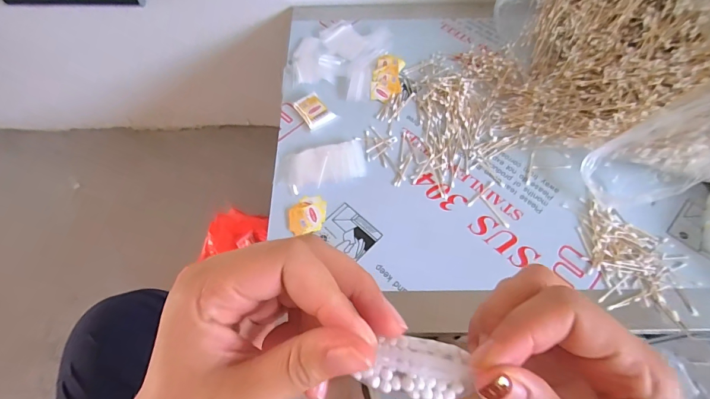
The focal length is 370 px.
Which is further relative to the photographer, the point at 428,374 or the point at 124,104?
the point at 124,104

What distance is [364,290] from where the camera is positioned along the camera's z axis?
152mm

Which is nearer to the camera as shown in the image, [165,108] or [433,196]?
[433,196]

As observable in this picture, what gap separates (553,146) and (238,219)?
810mm

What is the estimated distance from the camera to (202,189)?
1.246 metres

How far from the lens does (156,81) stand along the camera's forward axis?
1232mm

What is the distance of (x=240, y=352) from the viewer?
0.148 meters

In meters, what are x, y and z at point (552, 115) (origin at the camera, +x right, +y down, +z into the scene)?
(0.396, -0.168, 0.747)

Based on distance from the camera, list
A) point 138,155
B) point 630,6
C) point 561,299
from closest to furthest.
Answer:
point 561,299, point 630,6, point 138,155

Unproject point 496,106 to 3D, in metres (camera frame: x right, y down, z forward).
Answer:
(0.290, -0.190, 0.765)

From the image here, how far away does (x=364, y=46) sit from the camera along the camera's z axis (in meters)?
0.843

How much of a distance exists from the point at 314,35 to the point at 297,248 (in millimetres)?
848

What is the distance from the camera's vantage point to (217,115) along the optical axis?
133.2 centimetres

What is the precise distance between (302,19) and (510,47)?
500mm

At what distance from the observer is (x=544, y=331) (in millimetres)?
142

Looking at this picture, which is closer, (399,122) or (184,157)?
(399,122)

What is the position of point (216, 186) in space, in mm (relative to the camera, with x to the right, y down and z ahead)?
(-464, -43, 1250)

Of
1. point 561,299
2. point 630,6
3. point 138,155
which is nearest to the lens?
point 561,299

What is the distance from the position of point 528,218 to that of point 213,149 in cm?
104.0

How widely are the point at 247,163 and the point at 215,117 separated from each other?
0.219m

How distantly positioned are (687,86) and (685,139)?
0.454 feet

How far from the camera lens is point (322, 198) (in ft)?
2.188

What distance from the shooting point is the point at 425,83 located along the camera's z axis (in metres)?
0.803
